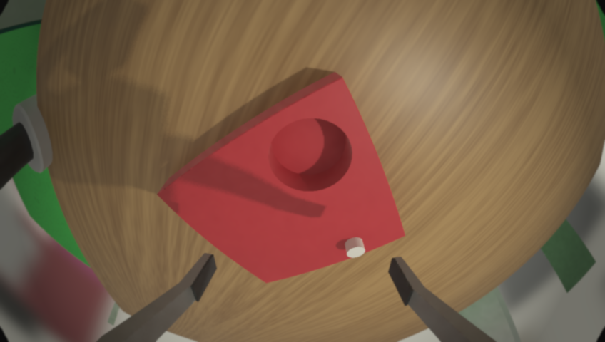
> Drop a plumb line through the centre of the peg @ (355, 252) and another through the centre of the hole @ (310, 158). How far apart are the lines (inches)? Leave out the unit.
3.2
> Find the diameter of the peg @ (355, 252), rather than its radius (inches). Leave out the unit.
0.5
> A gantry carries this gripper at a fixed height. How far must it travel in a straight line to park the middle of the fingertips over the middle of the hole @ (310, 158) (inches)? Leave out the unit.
1.4
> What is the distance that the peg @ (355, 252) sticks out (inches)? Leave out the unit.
0.4
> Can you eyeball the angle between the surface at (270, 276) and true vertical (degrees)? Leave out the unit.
90
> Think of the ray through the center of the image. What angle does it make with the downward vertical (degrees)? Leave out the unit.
33
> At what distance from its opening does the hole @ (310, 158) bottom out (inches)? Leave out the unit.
0.7
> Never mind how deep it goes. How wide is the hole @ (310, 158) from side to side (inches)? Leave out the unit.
1.7
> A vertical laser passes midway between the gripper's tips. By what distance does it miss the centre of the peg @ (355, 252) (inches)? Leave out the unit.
2.2
